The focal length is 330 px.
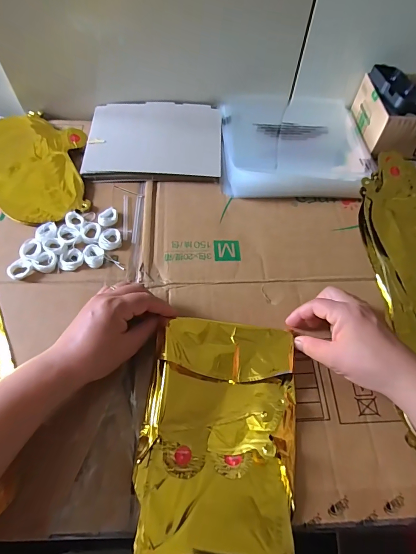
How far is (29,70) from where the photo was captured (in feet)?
1.79

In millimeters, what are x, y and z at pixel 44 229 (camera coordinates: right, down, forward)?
(-215, -63, 440)

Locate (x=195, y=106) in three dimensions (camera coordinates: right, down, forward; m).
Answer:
(-0.022, -0.295, 0.581)

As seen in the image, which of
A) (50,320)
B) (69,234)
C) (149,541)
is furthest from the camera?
(69,234)

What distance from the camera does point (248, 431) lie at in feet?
1.05

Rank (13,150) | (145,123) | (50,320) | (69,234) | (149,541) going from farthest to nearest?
(145,123)
(13,150)
(69,234)
(50,320)
(149,541)

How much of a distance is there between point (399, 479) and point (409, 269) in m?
0.24

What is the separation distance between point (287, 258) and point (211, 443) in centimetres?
24.0

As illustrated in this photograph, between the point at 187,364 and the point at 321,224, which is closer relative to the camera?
the point at 187,364

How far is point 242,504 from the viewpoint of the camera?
0.29 meters

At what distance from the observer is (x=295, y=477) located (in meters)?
0.31

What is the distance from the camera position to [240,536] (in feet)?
0.91

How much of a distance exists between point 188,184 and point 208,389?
30.3 centimetres

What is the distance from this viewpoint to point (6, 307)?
386 millimetres

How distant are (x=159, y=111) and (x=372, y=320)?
48.0 cm

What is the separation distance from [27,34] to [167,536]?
67.8cm

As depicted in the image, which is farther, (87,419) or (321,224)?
(321,224)

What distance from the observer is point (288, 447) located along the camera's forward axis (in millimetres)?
316

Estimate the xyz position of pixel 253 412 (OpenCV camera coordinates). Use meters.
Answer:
(0.044, 0.134, 0.328)

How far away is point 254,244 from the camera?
443mm

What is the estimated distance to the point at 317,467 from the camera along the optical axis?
31.8 cm

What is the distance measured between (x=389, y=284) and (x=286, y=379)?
0.19 metres
